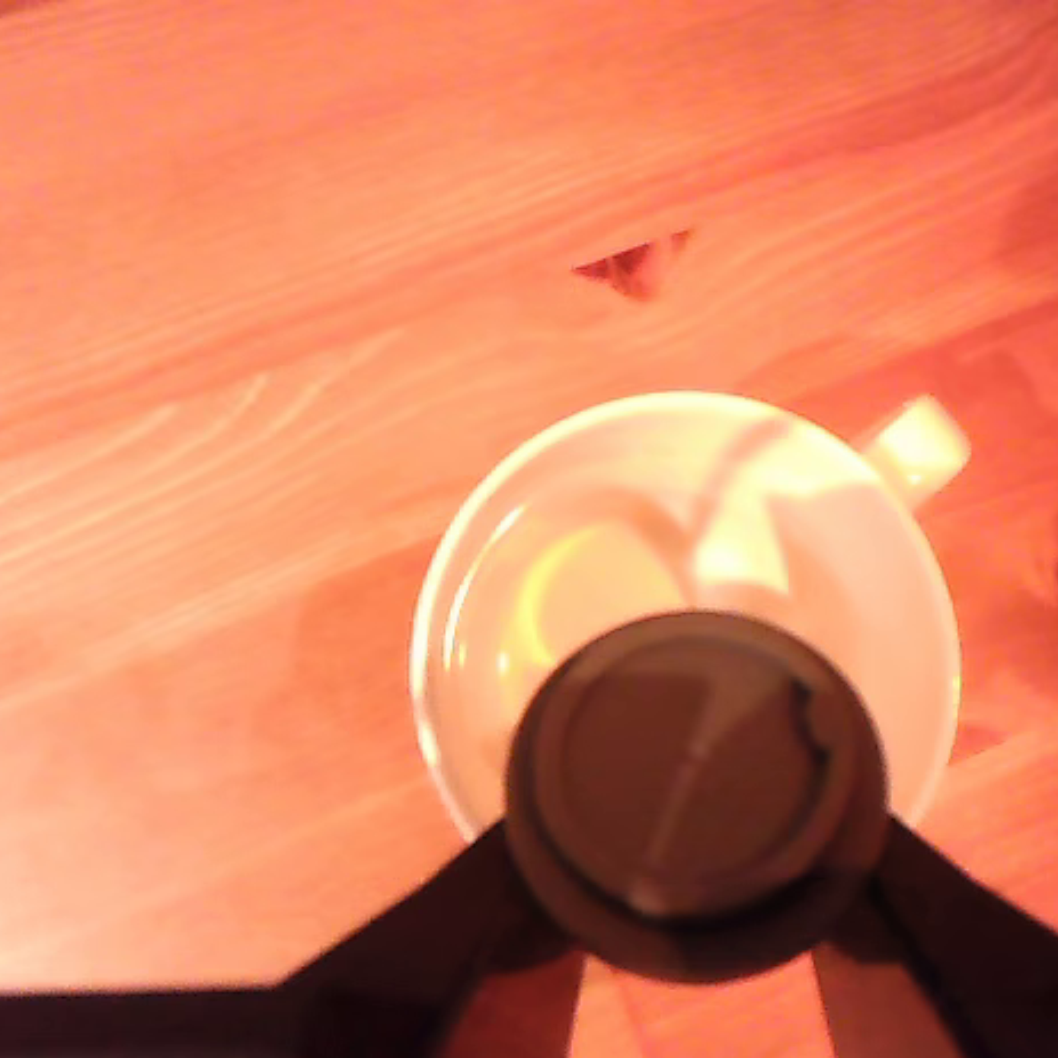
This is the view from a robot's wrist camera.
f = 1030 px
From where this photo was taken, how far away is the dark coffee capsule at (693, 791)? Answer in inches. 3.7
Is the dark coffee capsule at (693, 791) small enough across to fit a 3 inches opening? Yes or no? Yes.
